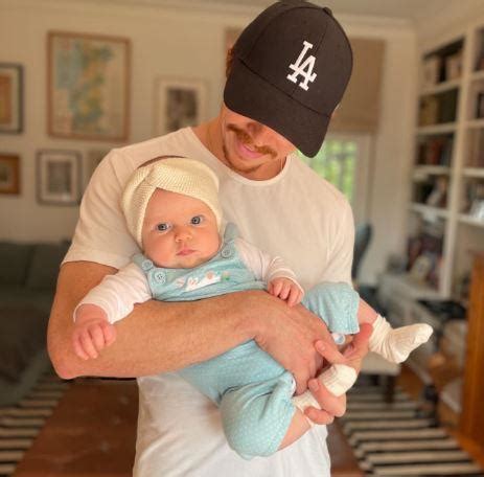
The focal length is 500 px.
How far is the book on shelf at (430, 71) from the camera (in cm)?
437.1
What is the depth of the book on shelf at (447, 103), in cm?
403.1
